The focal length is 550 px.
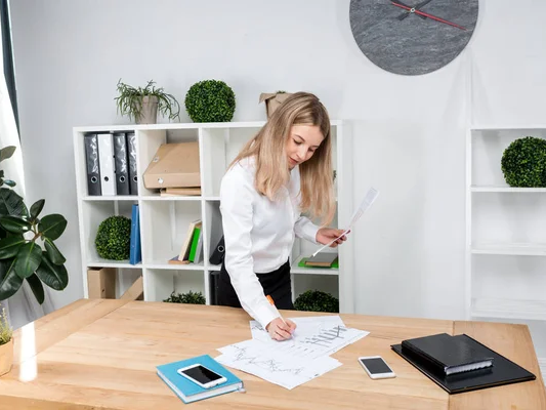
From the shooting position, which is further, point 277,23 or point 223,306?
point 277,23

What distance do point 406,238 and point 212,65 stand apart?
141 centimetres

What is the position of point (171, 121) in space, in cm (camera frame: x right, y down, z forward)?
(-58, -47, 312)

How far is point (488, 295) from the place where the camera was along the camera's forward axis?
2.78m

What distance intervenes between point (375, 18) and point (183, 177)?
1263 mm

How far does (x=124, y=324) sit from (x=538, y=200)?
206 centimetres

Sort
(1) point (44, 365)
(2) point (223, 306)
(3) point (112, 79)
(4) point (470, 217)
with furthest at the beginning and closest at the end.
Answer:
1. (3) point (112, 79)
2. (4) point (470, 217)
3. (2) point (223, 306)
4. (1) point (44, 365)

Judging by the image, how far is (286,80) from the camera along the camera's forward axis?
292 cm

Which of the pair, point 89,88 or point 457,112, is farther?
point 89,88

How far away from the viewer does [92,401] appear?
1.22 metres

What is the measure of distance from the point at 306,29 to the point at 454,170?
106 cm

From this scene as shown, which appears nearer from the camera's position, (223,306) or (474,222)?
(223,306)

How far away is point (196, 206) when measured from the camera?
10.4 feet

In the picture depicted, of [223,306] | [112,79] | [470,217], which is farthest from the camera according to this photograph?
[112,79]

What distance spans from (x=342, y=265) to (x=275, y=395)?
151 centimetres

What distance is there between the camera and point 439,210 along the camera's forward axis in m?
2.81

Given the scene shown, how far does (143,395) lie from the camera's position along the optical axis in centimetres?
123

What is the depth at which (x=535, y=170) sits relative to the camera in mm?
2401

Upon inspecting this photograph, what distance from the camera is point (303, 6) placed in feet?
9.40

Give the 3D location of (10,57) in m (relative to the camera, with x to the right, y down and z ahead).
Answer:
(-1.56, -0.88, 3.28)

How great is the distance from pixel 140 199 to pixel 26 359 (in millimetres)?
1434

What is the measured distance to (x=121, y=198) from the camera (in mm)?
2889

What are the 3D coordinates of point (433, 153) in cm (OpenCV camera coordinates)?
(83, -27, 279)
